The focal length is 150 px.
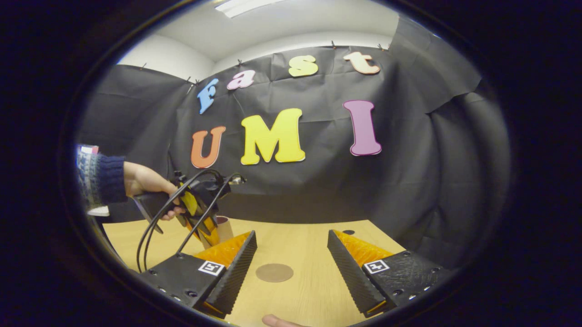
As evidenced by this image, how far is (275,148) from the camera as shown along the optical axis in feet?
2.393

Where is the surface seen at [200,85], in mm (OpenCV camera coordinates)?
(-944, -953, 1029)

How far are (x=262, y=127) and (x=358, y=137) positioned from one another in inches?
19.76

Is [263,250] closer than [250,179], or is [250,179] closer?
[263,250]

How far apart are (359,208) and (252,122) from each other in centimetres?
76.7

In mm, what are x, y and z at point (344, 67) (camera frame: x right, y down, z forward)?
(313, -687, 648)

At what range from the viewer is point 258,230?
57.6 centimetres

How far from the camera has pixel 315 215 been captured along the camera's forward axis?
657 mm

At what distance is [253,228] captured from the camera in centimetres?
60.8

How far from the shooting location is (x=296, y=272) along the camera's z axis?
27.0 centimetres

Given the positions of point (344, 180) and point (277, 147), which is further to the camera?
point (277, 147)

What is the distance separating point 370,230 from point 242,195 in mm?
649

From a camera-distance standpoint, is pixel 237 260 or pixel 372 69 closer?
pixel 237 260

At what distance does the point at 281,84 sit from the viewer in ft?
2.564

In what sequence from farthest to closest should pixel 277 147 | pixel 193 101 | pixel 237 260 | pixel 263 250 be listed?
pixel 193 101, pixel 277 147, pixel 263 250, pixel 237 260

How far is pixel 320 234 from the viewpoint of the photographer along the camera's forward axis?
0.512 m

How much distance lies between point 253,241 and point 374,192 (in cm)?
60.3

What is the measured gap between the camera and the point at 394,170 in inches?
21.13

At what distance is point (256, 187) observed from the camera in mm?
728

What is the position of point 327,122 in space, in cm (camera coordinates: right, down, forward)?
(15.8, -23.9, 64.1)

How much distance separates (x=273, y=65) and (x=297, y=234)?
1182 millimetres

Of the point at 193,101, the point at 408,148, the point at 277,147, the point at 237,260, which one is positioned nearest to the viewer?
the point at 237,260

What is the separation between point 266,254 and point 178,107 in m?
1.574
